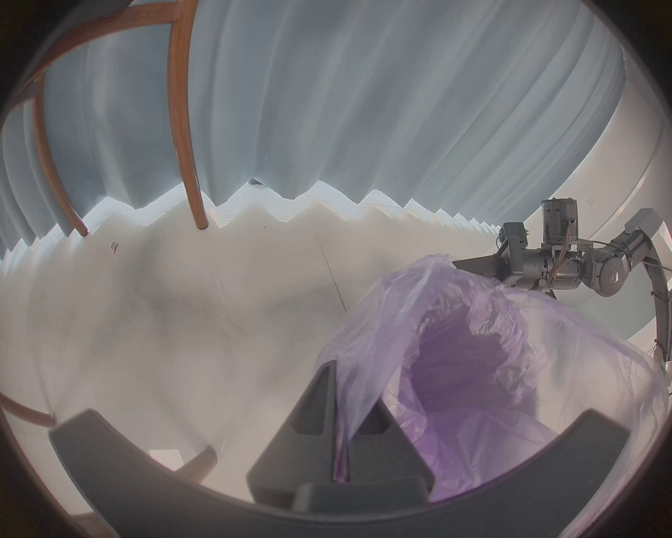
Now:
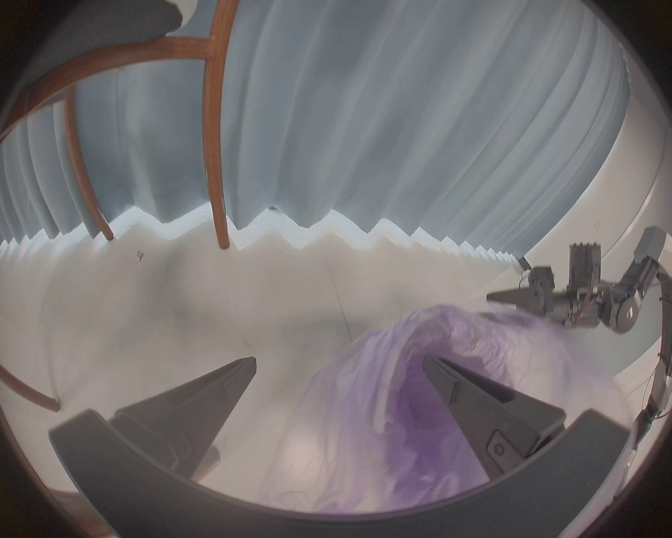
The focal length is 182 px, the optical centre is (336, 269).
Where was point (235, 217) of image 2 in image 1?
[212, 192]
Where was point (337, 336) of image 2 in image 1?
[331, 313]
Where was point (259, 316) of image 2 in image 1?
[245, 297]
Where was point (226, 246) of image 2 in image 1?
[204, 226]
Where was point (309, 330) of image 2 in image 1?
[301, 309]
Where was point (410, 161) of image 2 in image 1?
[401, 124]
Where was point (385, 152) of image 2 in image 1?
[374, 115]
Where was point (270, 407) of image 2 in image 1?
[265, 397]
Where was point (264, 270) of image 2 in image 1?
[247, 248]
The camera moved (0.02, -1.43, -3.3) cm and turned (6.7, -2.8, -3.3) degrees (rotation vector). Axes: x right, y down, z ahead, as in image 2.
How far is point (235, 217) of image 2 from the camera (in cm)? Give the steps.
In image 1: (212, 192)
Lens distortion: too large to triangulate
Depth ≈ 38.2 cm
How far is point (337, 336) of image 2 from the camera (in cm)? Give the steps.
In image 1: (331, 313)
Lens distortion: small
Corrected for the turn = (331, 313) rotated by (-6.7, 2.8, 3.3) degrees = (337, 336)
Disparity in x = 337 - 337 = 0 px, too small to triangulate
Depth ≈ 37.5 cm
